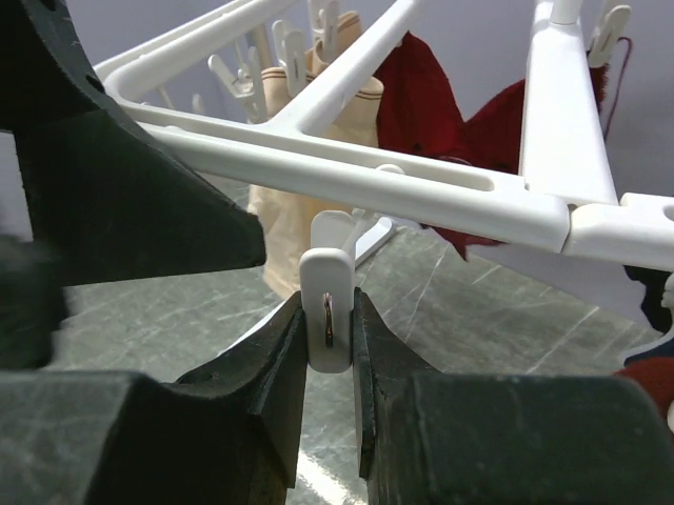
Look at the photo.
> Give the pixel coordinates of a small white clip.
(328, 277)
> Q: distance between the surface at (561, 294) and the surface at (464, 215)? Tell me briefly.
The distance of the surface at (561, 294) from the surface at (464, 215) is about 0.597 metres.
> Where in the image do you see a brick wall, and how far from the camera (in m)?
I can't spot any brick wall.
